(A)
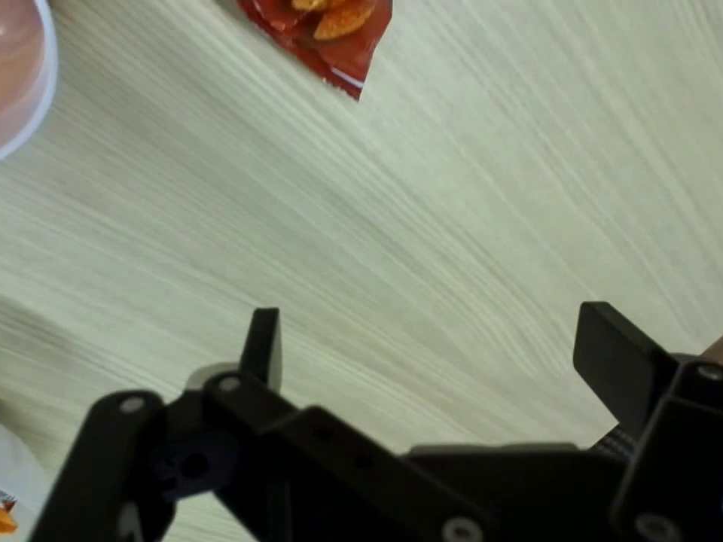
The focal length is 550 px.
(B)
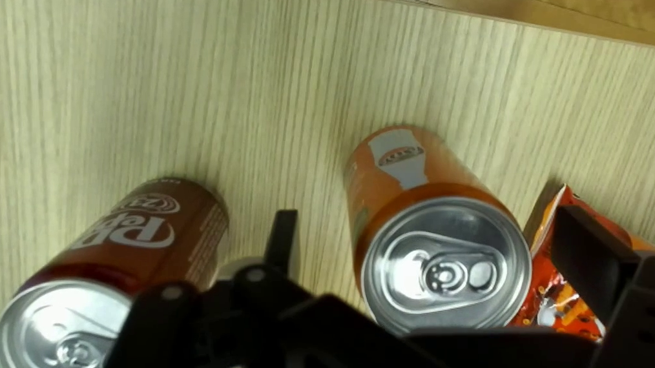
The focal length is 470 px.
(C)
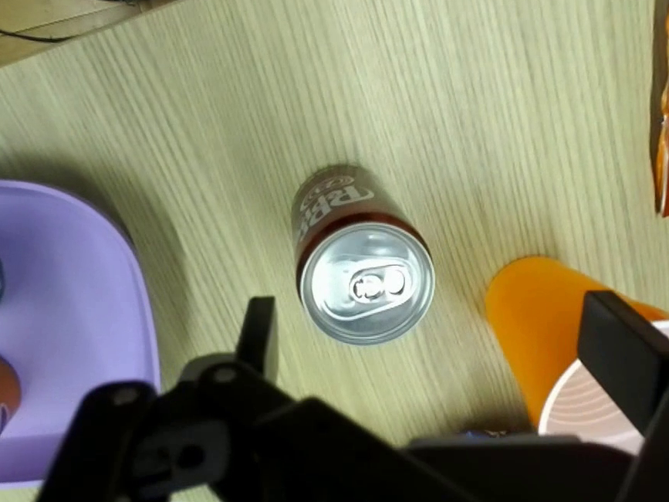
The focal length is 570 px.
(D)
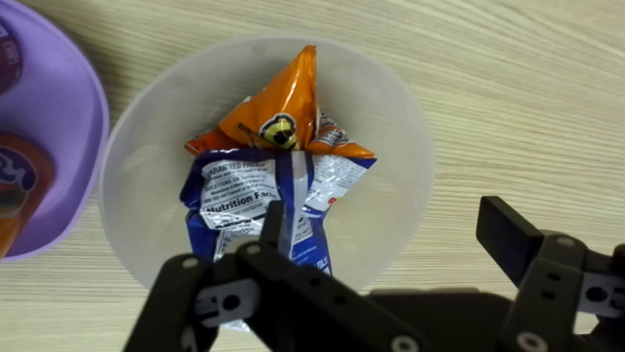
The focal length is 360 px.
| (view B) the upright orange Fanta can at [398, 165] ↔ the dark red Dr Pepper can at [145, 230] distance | 10 centimeters |
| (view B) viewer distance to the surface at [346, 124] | 24 centimeters |
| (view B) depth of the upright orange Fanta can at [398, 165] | 17 centimeters |
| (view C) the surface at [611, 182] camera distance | 33 centimeters |
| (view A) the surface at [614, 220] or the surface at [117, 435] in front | the surface at [117, 435] |
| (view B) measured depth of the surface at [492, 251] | 15 centimeters |
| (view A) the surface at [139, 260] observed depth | 36 centimeters |
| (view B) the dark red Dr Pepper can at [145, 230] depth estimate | 19 centimeters |
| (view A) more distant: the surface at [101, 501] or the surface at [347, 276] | the surface at [347, 276] |
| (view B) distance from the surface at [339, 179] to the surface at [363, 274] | 10 centimeters |
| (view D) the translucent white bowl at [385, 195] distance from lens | 27 centimeters |
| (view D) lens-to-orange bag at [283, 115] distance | 19 centimeters |
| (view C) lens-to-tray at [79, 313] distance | 33 centimeters |
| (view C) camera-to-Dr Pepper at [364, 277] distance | 23 centimeters |
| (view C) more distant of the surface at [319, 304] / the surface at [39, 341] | the surface at [39, 341] |
